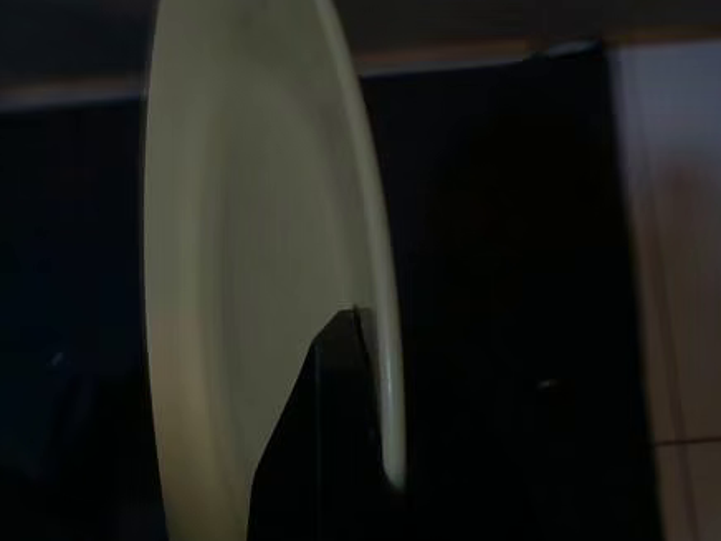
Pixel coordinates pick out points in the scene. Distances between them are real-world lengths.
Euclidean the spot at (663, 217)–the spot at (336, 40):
0.66 metres
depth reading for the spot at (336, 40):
0.08 metres
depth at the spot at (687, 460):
0.65 metres
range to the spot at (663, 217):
0.67 metres
